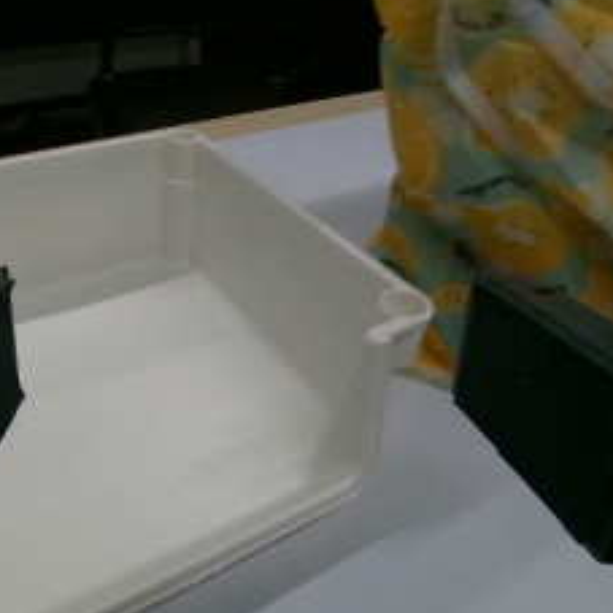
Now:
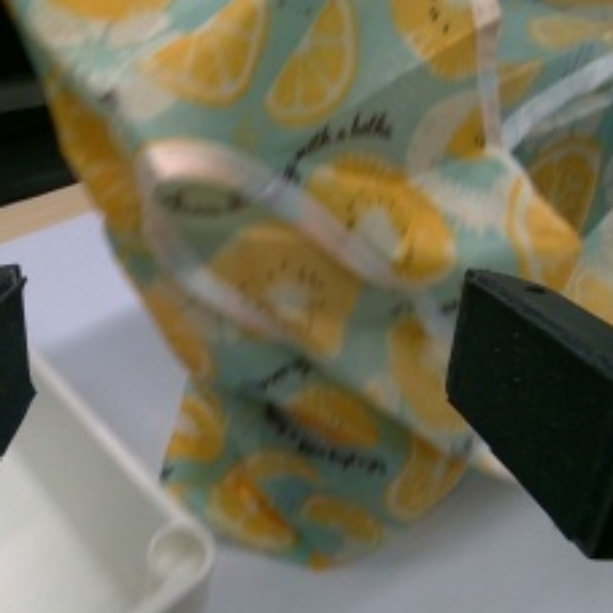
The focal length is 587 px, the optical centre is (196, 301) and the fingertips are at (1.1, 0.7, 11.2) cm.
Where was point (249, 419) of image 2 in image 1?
[441, 254]
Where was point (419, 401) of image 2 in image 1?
out of view
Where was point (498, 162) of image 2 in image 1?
out of view
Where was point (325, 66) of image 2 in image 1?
out of view
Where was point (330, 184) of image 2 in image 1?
[575, 12]
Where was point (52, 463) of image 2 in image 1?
[255, 277]
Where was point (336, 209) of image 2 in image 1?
[577, 31]
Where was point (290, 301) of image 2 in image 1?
[526, 107]
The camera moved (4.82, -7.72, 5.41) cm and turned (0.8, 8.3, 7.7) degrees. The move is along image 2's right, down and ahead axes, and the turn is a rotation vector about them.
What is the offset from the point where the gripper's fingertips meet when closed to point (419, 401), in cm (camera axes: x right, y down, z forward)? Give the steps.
Match in image 1: out of view, so can't triangulate
Depth ~ 17.3 cm
Right of the camera = (x - centre x) * depth / focal length = (419 - 196) * 17.3 / 587 = 6.6 cm
Down from the camera = (y - centre y) * depth / focal length = (401 - 301) * 17.3 / 587 = 2.9 cm
Offset = (right, down, depth) - fingertips = (6.6, 2.9, 17.3) - (1.1, 0.7, 11.2) = (5.5, 2.2, 6.1) cm
Between the fingers? no
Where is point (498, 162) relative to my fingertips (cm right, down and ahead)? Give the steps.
Match in image 1: out of view, so can't triangulate
Depth ~ 15.3 cm
Right of the camera = (x - centre x) * depth / focal length = (498 - 196) * 15.3 / 587 = 7.9 cm
Down from the camera = (y - centre y) * depth / focal length = (162 - 301) * 15.3 / 587 = -3.6 cm
Offset = (right, down, depth) - fingertips = (7.9, -3.6, 15.3) - (1.1, 0.7, 11.2) = (6.8, -4.3, 4.1) cm
Between the fingers? no
